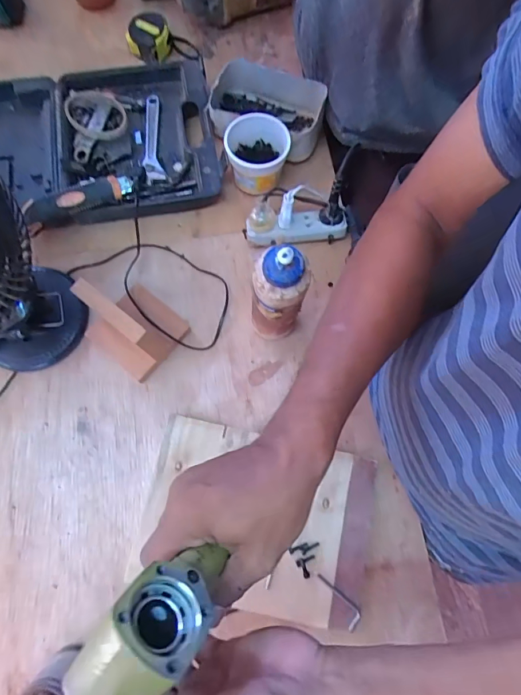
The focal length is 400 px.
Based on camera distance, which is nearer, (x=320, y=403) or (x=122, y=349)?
(x=320, y=403)

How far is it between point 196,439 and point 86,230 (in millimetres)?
354

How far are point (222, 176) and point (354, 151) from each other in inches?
7.83

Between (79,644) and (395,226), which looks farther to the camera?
(79,644)

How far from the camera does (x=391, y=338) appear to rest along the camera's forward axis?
1.025 feet

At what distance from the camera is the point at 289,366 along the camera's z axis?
0.568 m

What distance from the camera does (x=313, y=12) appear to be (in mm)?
566

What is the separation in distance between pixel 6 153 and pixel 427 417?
2.358 feet

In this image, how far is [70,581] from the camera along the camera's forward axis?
49.0 centimetres

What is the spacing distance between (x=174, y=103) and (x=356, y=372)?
622 mm

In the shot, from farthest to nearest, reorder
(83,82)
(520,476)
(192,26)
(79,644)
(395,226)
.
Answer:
(192,26), (83,82), (79,644), (395,226), (520,476)

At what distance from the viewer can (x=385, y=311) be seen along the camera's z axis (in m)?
0.303

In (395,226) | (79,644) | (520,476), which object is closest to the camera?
(520,476)

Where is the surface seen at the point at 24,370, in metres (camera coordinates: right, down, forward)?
(-0.322, 0.031, 0.553)

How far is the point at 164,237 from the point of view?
2.037 ft

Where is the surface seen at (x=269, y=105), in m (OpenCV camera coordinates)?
(0.015, -0.417, 0.698)

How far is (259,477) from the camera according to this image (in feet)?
0.854

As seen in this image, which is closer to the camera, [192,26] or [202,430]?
[202,430]

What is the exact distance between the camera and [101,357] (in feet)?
1.834

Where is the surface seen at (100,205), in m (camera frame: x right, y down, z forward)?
(-0.233, -0.207, 0.589)

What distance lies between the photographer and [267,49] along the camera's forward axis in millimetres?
730

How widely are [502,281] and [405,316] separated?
8.4cm

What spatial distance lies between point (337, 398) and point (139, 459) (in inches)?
13.62
